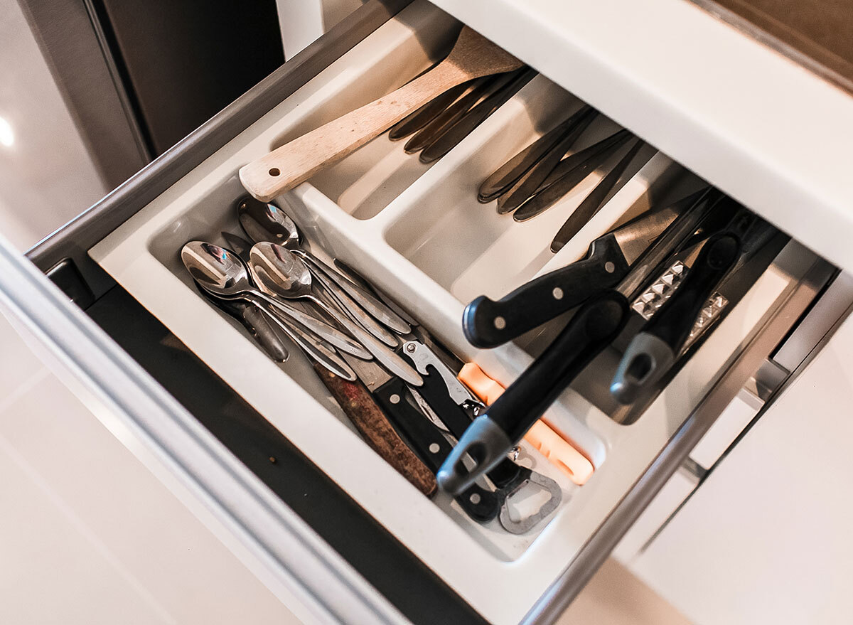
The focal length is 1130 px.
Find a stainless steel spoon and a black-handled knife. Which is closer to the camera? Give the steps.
Stainless steel spoon: at (240, 287), depth: about 71.5 cm
Black-handled knife: at (571, 279), depth: about 63.8 cm
Compare the depths: 63.8 < 71.5
Answer: black-handled knife
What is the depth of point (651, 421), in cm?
64.4
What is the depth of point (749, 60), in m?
0.608
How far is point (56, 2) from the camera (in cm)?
79.0
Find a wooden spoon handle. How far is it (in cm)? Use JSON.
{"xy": [342, 134], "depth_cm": 71.5}
